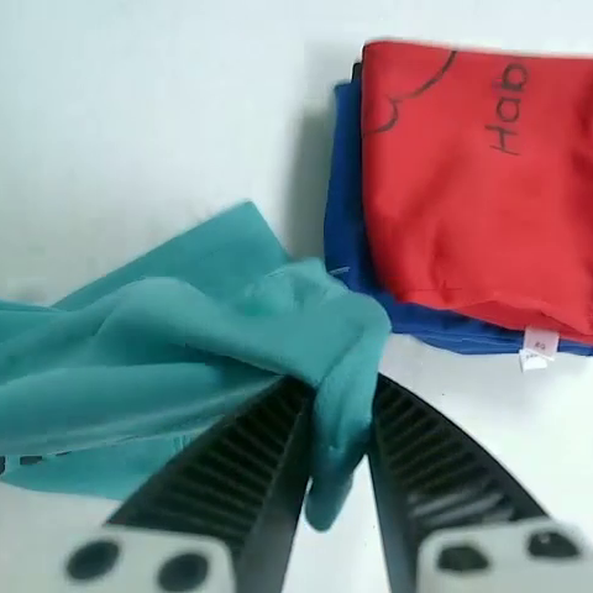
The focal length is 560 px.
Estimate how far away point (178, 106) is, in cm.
30.0
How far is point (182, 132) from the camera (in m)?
0.298
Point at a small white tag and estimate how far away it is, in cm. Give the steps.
Position in the image: (540, 340)
Endpoints: (524, 340), (556, 346)
Span in the image = sqrt((556 - 524)^2 + (346 - 340)^2) = 33 px
Physical span: about 1.4 cm
Depth = focal length * physical span / span in the image = 560 * 1.4 / 33 = 23.8 cm
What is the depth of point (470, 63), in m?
0.271
